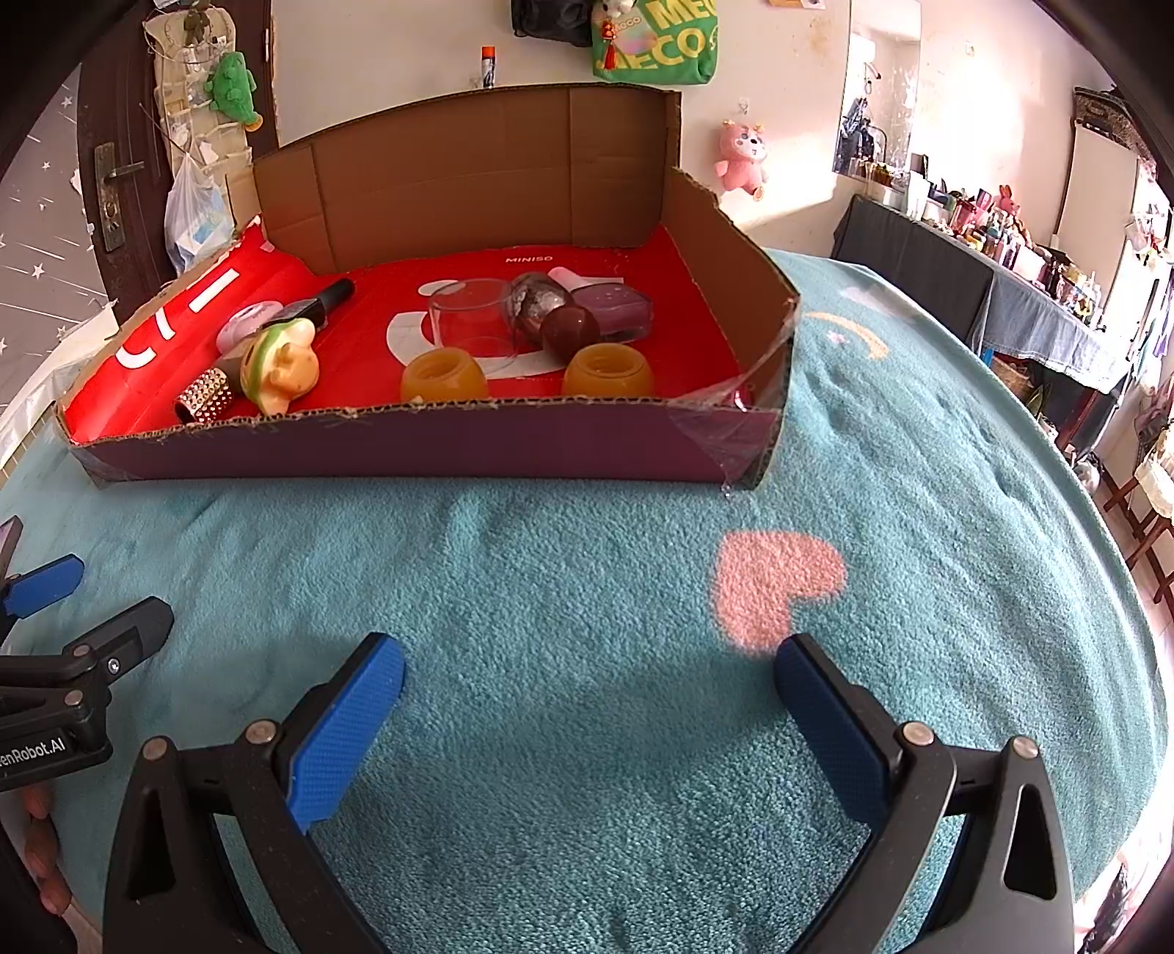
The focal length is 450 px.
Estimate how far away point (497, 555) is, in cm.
13.3
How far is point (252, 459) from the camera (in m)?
0.135
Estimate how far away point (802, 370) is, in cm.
21.0
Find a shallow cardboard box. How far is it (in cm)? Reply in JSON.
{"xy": [572, 164], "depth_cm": 25.9}
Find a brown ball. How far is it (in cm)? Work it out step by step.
Location: (569, 329)
Edge pixels: (545, 348), (592, 313)
Size in the image = √((592 - 545)² + (348 - 313)²) = 59 px
Physical size ≈ 2.6 cm
Distance from the camera = focal length · physical size / size in the image = 450 · 2.6 / 59 = 19.8 cm
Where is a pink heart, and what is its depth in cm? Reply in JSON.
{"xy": [764, 568], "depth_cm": 13.0}
